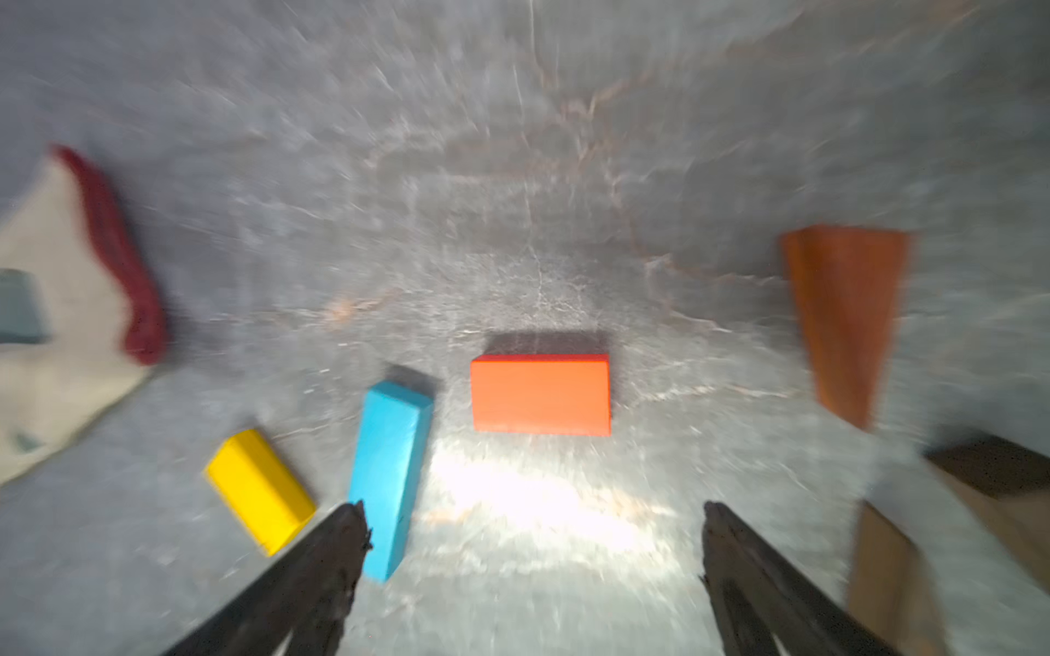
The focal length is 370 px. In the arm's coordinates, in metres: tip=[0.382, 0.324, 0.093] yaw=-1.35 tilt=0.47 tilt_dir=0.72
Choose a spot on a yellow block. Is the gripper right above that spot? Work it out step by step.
Yellow block: pixel (257, 486)
Going straight down, the gripper lands at: (561, 441)
Error right in the picture ≈ -0.162 m
Error up in the picture ≈ -0.038 m
Picture right, in the arm's axes = (cos(yaw), sin(yaw)) = (cos(-1.35), sin(-1.35)) = (0.219, -0.976)
Picture up, in the arm's axes = (-sin(yaw), cos(yaw)) = (0.976, 0.219)
Move = error right * picture right + error up * picture up = -0.162 * (0.219, -0.976) + (-0.038) * (0.976, 0.219) = (-0.073, 0.150) m
Goal = tip + move = (0.382, 0.324) + (-0.073, 0.150) = (0.309, 0.474) m
Length of the move = sqrt((-0.073)^2 + 0.150^2) = 0.167 m
Lined up (within 0.02 m)? 0.167 >= 0.02, so no
